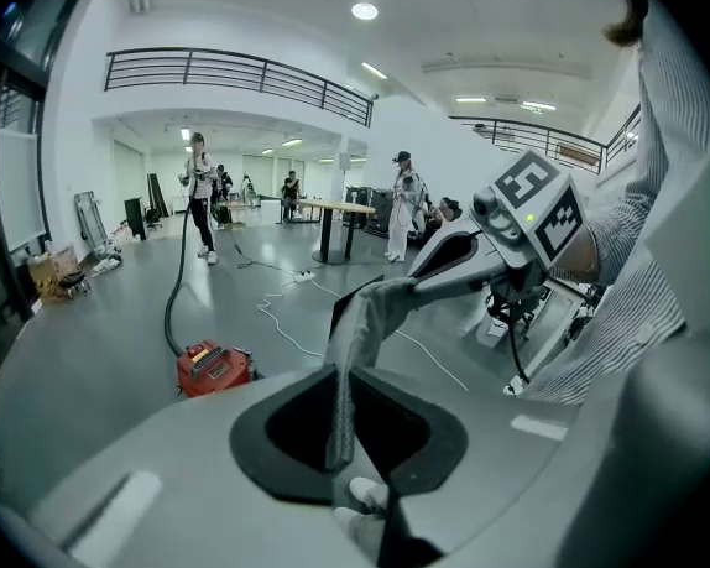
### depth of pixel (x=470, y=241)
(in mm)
Maybe 199 mm.

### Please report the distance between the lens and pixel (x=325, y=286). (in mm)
About 1876 mm from the camera.

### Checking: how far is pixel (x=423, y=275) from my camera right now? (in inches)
Approximately 8.6 in.

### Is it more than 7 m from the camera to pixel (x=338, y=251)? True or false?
False.

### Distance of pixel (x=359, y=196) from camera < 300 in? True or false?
True.

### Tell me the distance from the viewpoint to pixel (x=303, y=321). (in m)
It's 1.364 m away.

